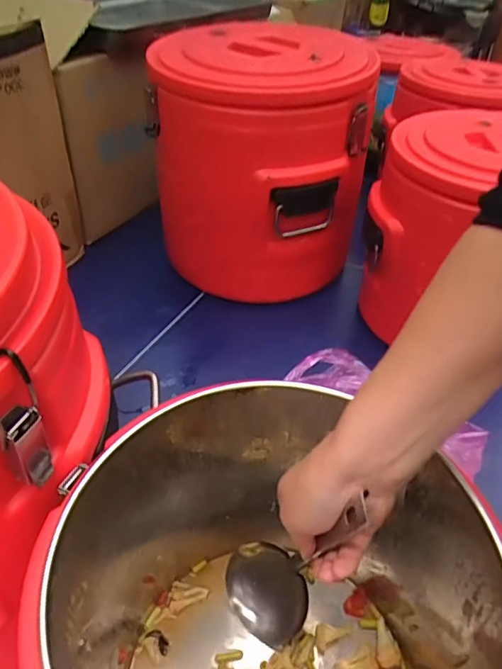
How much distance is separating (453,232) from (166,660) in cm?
62.3

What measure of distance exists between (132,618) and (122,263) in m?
0.66

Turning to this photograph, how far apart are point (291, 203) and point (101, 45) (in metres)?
0.45

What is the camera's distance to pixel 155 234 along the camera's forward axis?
1.02 meters

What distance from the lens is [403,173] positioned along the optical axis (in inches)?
28.59

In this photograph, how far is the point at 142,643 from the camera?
50.8 centimetres

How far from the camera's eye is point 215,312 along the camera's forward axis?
3.118ft

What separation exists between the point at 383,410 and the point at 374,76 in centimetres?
67.0

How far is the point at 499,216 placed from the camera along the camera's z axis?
312mm

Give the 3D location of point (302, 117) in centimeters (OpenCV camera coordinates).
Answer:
(7.4, -31.4, 75.0)

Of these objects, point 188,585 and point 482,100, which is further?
point 482,100

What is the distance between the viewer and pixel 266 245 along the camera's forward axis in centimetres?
86.0

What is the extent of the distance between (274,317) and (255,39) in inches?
18.44

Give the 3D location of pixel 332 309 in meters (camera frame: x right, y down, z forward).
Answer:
(0.161, -0.050, 1.025)

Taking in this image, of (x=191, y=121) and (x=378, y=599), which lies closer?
(x=378, y=599)

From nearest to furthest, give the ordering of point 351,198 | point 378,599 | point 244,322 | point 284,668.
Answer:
point 284,668
point 378,599
point 351,198
point 244,322

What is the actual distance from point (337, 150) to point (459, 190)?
0.21 m

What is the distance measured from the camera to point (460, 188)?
0.69 meters

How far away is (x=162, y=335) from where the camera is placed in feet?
2.84

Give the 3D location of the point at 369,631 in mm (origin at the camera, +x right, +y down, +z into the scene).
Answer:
(119, 297, 517)

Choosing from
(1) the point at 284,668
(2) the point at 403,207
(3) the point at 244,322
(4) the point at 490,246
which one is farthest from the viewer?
(3) the point at 244,322

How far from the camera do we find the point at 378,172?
4.200ft

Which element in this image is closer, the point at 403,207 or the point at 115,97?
the point at 403,207
